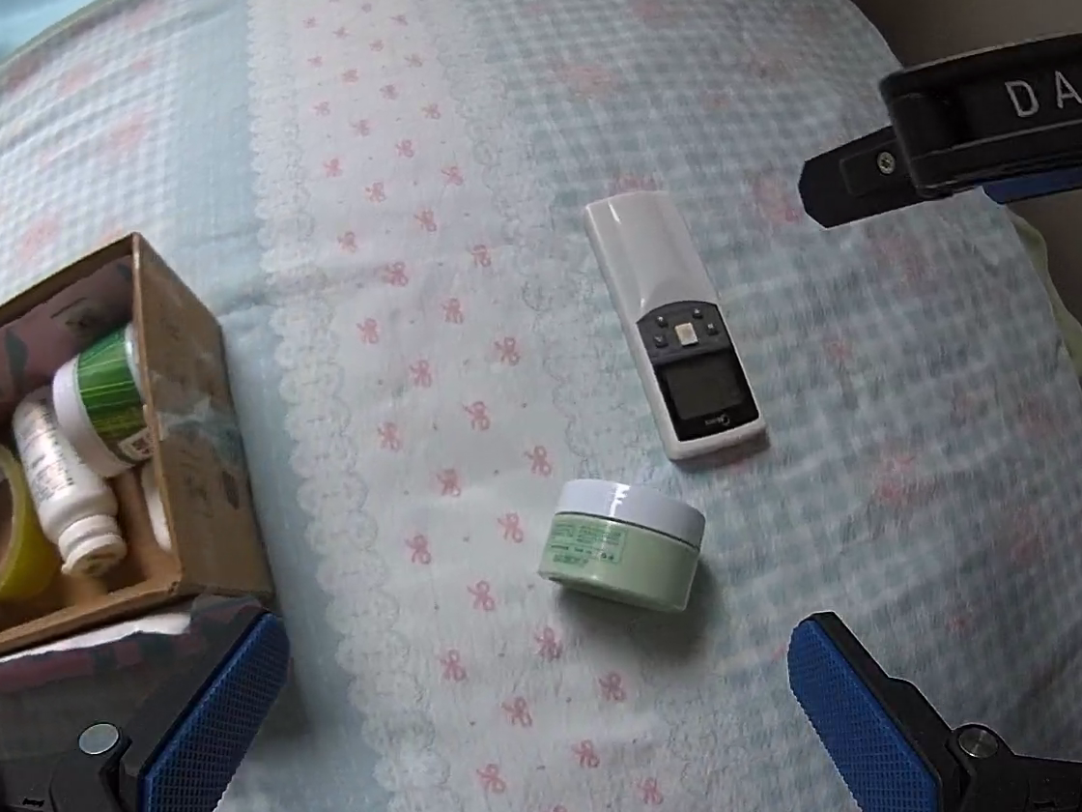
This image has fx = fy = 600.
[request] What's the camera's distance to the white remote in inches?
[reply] 12.4
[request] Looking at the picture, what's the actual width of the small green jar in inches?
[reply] 2.6
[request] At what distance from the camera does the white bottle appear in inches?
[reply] 9.5
